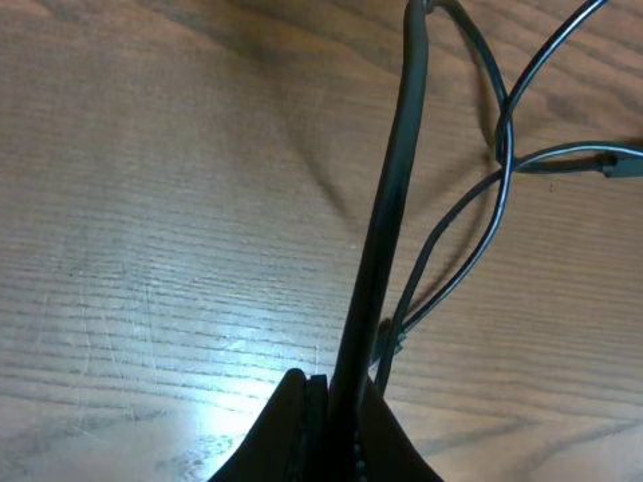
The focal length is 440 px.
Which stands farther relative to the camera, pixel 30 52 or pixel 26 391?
pixel 26 391

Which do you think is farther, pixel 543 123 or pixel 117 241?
pixel 543 123

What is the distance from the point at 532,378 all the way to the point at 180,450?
21.0 centimetres

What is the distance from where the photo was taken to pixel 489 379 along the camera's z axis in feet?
0.850

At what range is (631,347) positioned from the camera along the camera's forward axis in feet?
0.900

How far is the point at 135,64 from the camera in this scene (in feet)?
0.628

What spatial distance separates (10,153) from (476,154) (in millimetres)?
221

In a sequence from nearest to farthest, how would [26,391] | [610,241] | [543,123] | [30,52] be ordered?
[30,52], [26,391], [543,123], [610,241]

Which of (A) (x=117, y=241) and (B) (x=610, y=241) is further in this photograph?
(B) (x=610, y=241)

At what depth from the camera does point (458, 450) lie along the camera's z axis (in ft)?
0.870

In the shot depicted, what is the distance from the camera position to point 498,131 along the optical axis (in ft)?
0.746

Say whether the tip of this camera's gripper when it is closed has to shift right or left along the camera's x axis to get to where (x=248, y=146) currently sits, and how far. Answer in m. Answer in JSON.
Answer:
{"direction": "left", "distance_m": 0.035}

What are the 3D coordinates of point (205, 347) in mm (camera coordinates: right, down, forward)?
(-59, 54, 223)

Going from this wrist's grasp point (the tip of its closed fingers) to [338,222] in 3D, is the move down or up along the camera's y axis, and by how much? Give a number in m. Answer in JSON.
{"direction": "up", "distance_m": 0.043}

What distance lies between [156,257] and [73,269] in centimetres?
3.8

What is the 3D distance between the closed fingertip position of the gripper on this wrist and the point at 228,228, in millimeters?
133

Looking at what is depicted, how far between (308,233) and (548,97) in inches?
5.83

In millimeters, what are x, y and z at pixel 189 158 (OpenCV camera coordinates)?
(-61, -38, 204)

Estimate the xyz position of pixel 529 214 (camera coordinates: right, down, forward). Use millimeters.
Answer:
(117, -15, 242)

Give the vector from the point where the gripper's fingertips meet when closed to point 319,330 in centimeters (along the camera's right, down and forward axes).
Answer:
(-0.1, 1.4, 13.7)

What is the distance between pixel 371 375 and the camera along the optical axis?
24.4cm

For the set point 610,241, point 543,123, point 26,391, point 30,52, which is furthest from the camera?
point 610,241

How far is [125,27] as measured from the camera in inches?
7.40

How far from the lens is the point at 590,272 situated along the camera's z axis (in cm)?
25.7

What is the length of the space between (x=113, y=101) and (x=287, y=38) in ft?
0.273

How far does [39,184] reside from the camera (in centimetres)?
19.4

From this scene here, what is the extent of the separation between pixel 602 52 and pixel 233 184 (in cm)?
20.9
